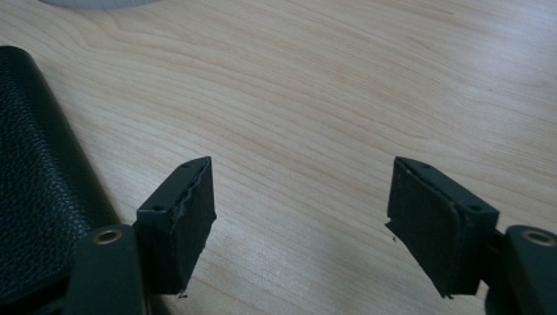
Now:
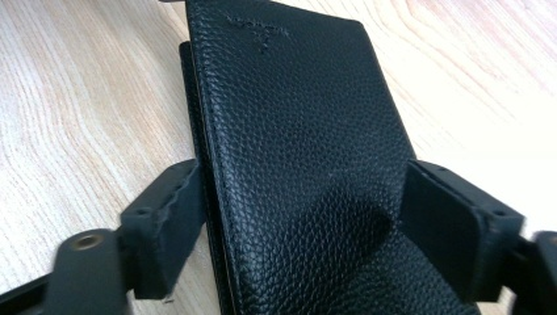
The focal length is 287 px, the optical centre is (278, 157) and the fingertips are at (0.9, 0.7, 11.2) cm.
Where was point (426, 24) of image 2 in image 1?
[136, 31]
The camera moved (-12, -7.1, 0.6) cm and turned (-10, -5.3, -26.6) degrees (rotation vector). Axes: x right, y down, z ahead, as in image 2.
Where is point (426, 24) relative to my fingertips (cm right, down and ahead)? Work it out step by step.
In image 1: (136, 31)
Lens distortion: small
Corrected for the turn = (136, 31) rotated by (10, 5.3, 26.6) degrees = (241, -78)
Shift in x = 241 - 426 = -185 px
Pixels from centre = 241 - 278 = -37 px
Depth = (focal length × move right - pixels from centre × move ahead) / shift = (287 × (-12) - (-37) × 0.6) / (-185) = (-3444 - (-22.2)) / (-185) = -3421.8 / (-185) = 18.5 cm
Right of the camera ≈ 9.7 cm
Down from the camera ≈ -8.7 cm
Offset = (right, down, depth) - fingertips = (9.7, -8.7, 18.5) - (0.9, 0.7, 11.2) = (8.8, -9.4, 7.3) cm
Between the fingers? no
